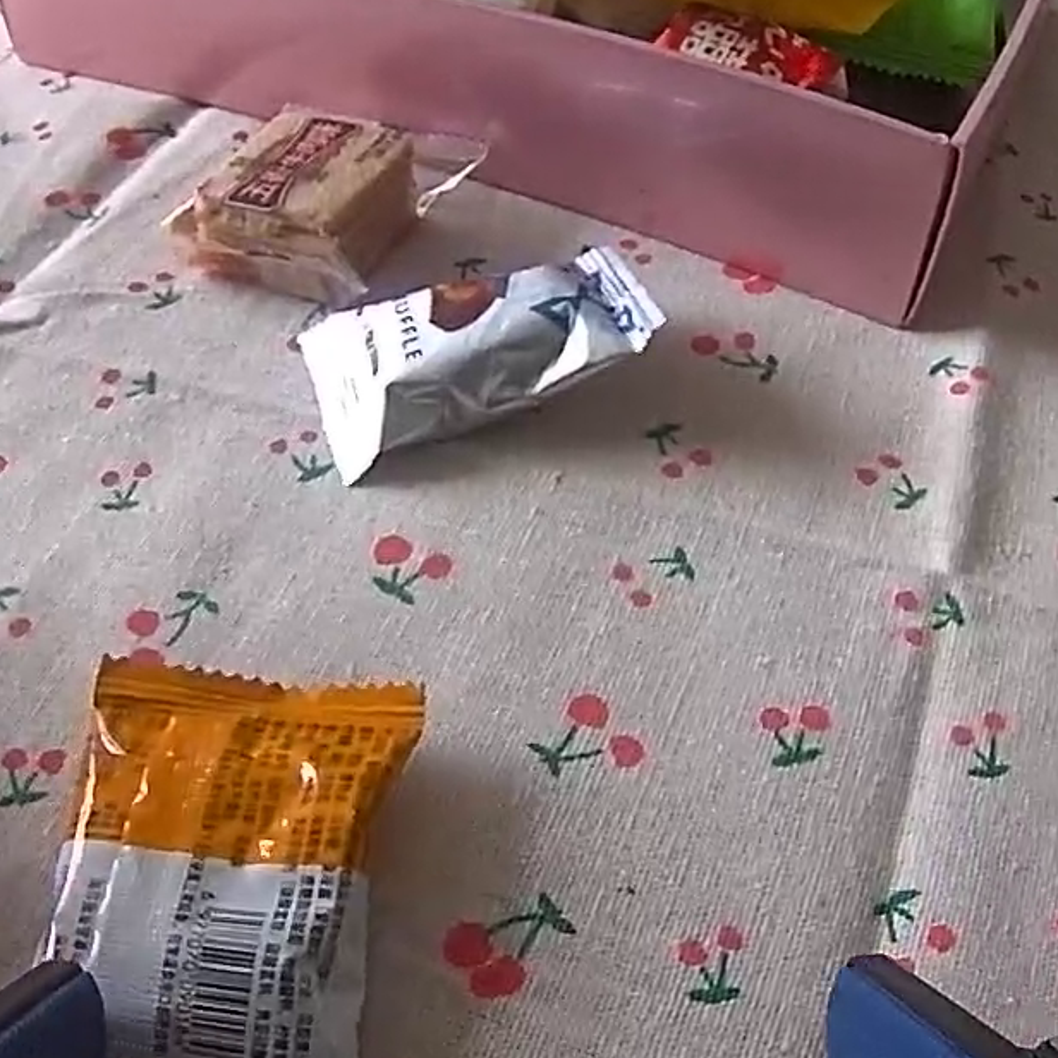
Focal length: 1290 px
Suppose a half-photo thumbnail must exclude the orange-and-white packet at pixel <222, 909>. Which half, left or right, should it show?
right
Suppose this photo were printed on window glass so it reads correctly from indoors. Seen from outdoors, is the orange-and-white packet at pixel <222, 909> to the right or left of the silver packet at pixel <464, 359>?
right
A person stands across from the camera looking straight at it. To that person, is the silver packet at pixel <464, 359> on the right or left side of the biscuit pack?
left
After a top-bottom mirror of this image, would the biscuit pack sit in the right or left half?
left
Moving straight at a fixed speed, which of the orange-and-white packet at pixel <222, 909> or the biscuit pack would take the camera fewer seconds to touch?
the orange-and-white packet
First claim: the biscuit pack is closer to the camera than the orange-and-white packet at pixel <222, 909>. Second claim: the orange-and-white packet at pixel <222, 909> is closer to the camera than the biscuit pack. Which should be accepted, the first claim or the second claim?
the second claim
